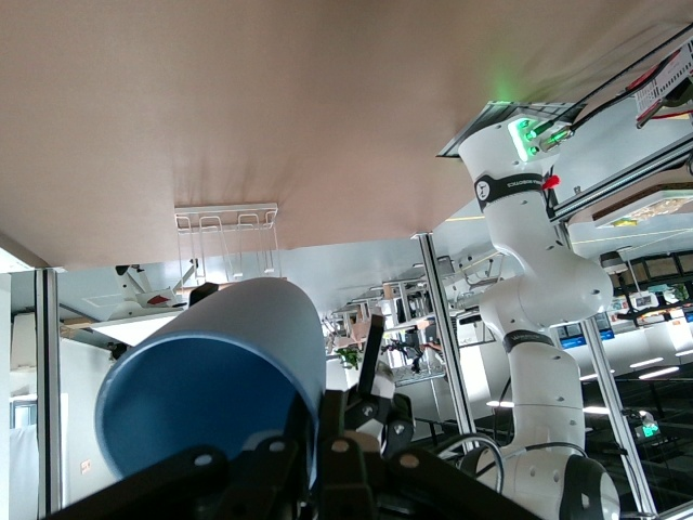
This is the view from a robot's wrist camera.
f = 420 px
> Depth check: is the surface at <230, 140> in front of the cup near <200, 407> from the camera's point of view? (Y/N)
N
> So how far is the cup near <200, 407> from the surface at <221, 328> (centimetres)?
~7.5 centimetres
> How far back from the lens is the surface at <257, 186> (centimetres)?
~87.7 centimetres
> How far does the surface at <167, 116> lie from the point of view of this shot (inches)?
~23.7 inches
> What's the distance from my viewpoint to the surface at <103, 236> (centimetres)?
~97.9 centimetres
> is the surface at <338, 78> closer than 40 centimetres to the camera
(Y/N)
N
